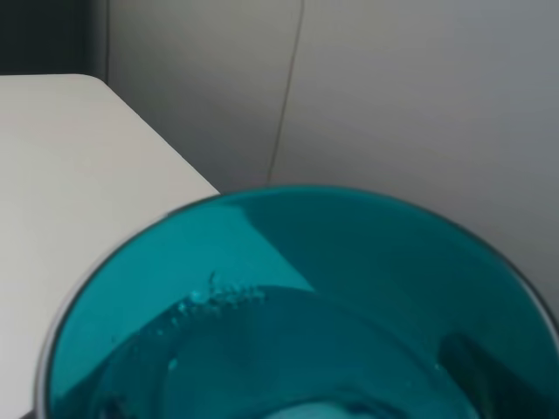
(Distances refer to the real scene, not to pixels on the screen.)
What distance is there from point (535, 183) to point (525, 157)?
21 millimetres

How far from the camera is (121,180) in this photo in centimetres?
45.3

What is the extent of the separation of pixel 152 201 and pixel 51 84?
0.240m

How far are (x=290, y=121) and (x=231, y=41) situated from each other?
107mm

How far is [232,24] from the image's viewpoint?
545 millimetres

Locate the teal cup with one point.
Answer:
[297,305]

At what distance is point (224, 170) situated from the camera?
63.1cm

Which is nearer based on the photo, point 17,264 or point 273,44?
point 17,264

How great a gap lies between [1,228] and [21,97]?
0.223m

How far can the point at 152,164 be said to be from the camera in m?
0.485

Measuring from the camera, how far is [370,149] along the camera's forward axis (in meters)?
0.483

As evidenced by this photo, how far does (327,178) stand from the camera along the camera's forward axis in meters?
0.528

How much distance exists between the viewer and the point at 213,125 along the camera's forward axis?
621 millimetres

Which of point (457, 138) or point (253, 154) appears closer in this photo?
point (457, 138)

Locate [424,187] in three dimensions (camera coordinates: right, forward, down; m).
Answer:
(0.123, 0.459, -0.020)

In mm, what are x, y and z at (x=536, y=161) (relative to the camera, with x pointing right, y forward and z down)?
(185, 391, -36)

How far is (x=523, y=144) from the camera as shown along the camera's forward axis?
393mm
